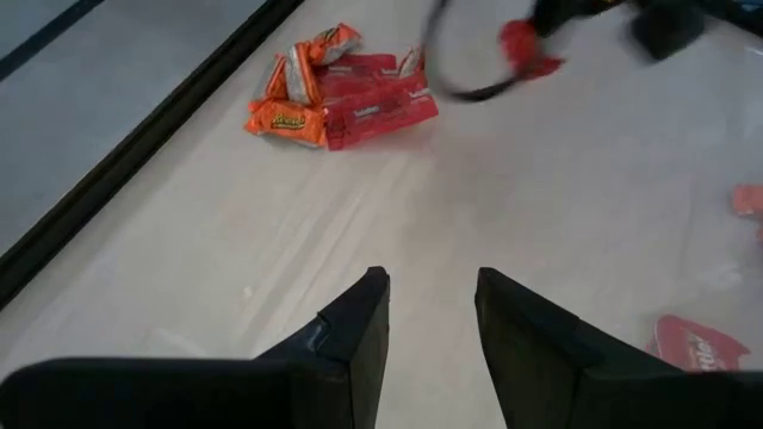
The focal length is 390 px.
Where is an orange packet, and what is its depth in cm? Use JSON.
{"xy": [281, 118], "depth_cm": 36.9}
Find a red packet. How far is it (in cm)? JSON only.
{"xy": [695, 347], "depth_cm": 33.8}
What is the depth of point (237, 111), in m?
0.387
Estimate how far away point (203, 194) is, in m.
0.352
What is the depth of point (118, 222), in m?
0.335
